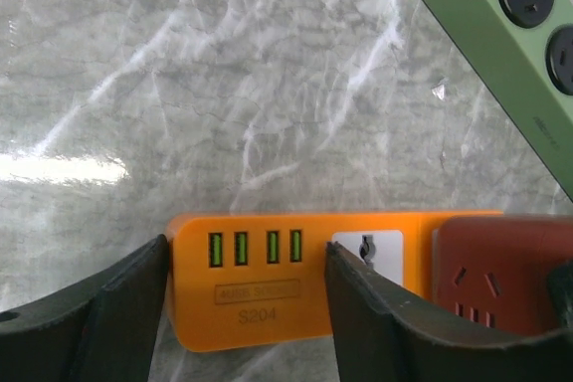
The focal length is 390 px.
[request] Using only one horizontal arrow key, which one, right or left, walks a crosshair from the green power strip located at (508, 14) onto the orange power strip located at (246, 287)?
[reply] Left
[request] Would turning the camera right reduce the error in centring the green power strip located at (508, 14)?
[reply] Yes
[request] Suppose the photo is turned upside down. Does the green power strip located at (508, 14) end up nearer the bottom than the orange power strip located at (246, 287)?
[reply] Yes
